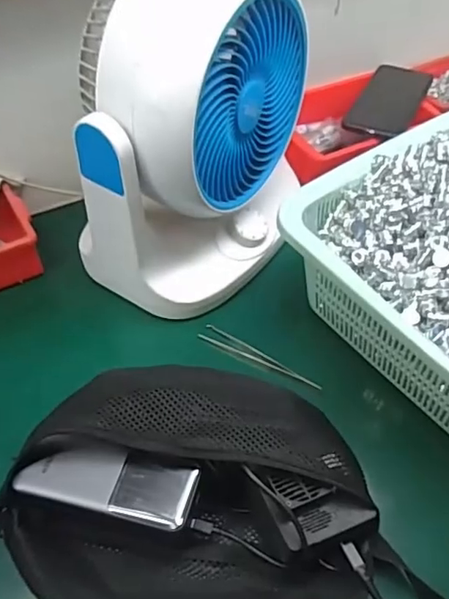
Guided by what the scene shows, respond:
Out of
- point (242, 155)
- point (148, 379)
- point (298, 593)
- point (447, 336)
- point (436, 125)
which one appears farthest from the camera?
point (436, 125)

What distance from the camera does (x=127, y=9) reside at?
41.4 centimetres

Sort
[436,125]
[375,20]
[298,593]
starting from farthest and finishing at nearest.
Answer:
1. [375,20]
2. [436,125]
3. [298,593]

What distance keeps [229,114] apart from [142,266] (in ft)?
0.50

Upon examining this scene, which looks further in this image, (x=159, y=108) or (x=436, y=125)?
(x=436, y=125)

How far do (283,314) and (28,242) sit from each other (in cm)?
26.3

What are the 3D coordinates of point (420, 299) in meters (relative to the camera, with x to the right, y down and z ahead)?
(0.156, 0.001, 0.420)

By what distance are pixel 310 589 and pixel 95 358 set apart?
342mm

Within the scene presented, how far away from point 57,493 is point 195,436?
0.10 m

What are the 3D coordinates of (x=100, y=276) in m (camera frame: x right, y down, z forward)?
(-0.125, -0.021, 0.562)

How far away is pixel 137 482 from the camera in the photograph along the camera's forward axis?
0.38 metres

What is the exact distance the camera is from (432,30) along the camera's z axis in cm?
87.7

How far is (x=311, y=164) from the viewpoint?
2.075ft

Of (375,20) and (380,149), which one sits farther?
(375,20)

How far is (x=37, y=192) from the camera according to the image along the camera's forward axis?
2.088 ft

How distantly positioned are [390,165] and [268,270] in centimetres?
15.8

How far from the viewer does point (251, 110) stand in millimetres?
481

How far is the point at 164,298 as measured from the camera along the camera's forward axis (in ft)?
1.71

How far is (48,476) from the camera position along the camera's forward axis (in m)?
0.38

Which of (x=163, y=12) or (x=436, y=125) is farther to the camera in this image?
(x=436, y=125)

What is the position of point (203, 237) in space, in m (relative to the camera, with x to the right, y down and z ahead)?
(-0.020, -0.060, 0.548)

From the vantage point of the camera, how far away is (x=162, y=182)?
464 millimetres

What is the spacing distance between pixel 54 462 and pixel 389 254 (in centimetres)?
31.4
